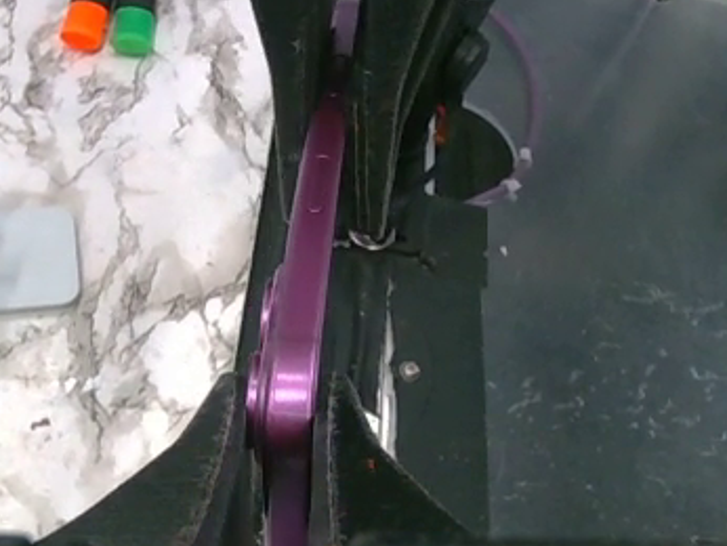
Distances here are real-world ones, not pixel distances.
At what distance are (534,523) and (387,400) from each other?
0.342ft

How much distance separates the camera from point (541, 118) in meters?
0.635

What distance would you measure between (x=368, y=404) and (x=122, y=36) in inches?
11.90

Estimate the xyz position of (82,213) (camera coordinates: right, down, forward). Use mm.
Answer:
(-169, -36, 488)

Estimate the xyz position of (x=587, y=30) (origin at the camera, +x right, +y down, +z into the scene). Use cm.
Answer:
(19.0, -20.7, 71.3)

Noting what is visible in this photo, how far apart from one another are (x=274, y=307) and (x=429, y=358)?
0.366 m

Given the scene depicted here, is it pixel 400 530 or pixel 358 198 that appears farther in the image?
pixel 358 198

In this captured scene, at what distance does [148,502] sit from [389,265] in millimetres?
438

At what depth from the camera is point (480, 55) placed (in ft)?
1.539

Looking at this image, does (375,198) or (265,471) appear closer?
(265,471)

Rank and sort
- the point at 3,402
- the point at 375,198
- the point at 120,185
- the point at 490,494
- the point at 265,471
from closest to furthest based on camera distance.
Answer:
1. the point at 265,471
2. the point at 375,198
3. the point at 3,402
4. the point at 490,494
5. the point at 120,185

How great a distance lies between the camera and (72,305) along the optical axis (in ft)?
1.484

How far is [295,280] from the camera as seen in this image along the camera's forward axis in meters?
0.135

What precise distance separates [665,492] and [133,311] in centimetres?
32.4

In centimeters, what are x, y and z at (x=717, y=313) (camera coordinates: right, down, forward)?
(24.0, 2.8, 56.9)

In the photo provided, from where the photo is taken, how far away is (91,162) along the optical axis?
0.510 metres

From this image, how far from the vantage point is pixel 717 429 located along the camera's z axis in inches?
20.34

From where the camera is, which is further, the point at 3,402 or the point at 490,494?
the point at 490,494

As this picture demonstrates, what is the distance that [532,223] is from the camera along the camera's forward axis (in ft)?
1.877

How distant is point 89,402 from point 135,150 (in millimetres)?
177

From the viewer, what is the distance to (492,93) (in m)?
0.638

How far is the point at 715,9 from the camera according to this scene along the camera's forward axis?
30.73 inches

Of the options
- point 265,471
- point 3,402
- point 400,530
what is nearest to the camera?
point 400,530
